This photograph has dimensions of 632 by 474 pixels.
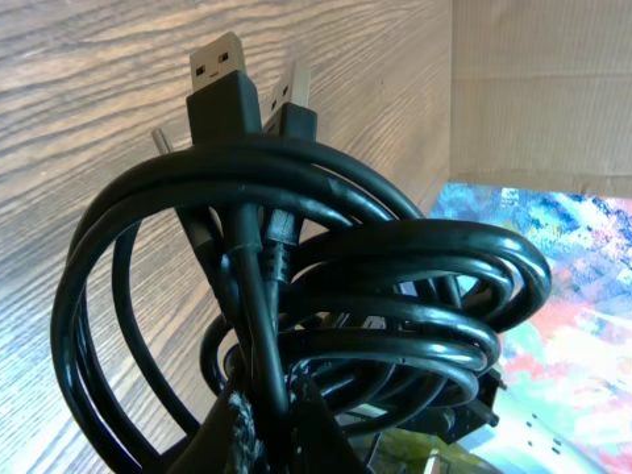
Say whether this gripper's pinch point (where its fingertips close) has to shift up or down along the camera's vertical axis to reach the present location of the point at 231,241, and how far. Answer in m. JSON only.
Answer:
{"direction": "up", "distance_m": 0.033}

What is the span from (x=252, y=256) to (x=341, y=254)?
0.66 inches

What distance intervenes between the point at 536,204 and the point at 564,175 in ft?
0.271

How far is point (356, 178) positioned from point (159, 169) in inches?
1.42

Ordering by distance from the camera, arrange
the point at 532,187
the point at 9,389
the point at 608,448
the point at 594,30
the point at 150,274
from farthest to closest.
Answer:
1. the point at 608,448
2. the point at 532,187
3. the point at 594,30
4. the point at 150,274
5. the point at 9,389

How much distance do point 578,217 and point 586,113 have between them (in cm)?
20.2

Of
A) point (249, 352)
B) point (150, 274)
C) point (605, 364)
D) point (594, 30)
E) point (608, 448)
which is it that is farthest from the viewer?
point (608, 448)

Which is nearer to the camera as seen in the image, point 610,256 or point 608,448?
point 610,256

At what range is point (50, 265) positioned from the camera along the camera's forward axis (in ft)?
0.643

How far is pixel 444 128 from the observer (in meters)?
0.807

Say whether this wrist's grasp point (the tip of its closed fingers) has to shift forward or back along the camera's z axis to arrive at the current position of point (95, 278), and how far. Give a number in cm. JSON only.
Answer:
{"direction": "forward", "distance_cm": 12.4}

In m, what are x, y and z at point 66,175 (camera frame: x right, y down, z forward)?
(-0.120, -0.030, 0.196)

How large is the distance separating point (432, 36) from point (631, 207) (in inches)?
18.32

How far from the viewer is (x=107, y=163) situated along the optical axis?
0.215 meters

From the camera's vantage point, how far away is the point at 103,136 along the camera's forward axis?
0.210 metres

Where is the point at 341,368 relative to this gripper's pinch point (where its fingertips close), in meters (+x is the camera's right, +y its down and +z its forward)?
(0.015, -0.003, 0.007)

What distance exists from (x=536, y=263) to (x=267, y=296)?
50 mm

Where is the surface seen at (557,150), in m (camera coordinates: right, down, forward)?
(0.420, -0.151, 0.781)

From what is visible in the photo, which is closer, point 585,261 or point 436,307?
point 436,307

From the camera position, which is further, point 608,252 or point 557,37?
point 608,252

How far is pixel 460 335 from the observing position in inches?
3.43

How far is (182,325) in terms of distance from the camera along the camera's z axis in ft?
0.929

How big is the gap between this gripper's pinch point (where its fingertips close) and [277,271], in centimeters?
3.3

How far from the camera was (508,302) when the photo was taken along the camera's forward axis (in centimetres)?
9.0

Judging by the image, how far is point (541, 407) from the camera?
3.703 ft

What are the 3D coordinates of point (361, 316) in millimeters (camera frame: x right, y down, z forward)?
(9, 16, 87)

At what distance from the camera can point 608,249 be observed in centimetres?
84.1
